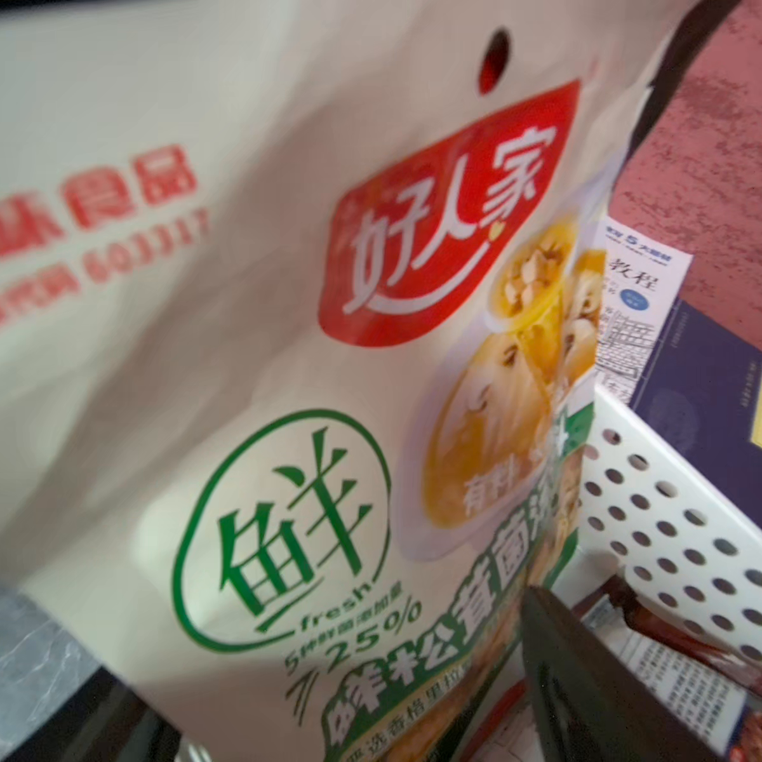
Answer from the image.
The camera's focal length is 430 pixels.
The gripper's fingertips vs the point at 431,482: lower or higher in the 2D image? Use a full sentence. In the 2D image, the gripper's fingertips appear lower than the point at 431,482.
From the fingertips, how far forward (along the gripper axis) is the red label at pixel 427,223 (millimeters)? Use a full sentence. Counting only the direction the gripper points, the red label at pixel 427,223 is ahead of the jaw tips by 10 mm.
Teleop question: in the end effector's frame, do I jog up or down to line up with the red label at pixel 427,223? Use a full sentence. In the end effector's frame, the vertical direction toward the red label at pixel 427,223 is up.
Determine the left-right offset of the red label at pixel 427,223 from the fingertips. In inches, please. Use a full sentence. Measured sideways from the fingers, the position of the red label at pixel 427,223 is 0.4 in right.
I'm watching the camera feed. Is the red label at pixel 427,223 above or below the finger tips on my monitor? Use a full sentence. In the frame, the red label at pixel 427,223 is above the finger tips.
